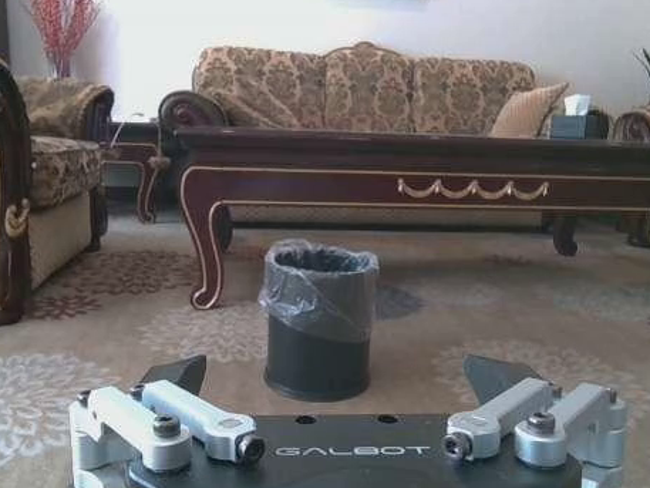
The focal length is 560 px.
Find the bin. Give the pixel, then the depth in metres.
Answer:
(320, 317), 1.072 metres

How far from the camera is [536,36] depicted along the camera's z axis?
12.215 feet

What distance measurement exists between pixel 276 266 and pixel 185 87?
2668 millimetres

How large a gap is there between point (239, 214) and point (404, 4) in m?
1.857

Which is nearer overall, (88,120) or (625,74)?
(88,120)

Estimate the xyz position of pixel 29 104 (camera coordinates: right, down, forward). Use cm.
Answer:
(-107.3, -50.6, 197.8)

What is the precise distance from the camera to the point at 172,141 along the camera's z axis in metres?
2.738

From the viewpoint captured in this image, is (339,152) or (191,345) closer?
(191,345)

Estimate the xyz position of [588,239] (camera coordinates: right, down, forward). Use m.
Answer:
(1.333, -0.022, 2.879)

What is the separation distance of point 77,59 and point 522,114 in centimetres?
267.7

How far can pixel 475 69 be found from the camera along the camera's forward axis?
3.427 m

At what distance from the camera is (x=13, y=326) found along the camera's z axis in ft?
4.625

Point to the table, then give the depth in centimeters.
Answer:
[460,161], 161.7 centimeters

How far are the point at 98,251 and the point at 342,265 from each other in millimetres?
1354

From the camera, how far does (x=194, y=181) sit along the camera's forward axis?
1.523 meters

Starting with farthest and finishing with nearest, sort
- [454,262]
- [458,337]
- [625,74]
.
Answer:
[625,74] → [454,262] → [458,337]

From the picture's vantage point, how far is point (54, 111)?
198.3 centimetres

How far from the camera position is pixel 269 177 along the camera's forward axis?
61.29 inches

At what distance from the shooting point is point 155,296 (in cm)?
171.5
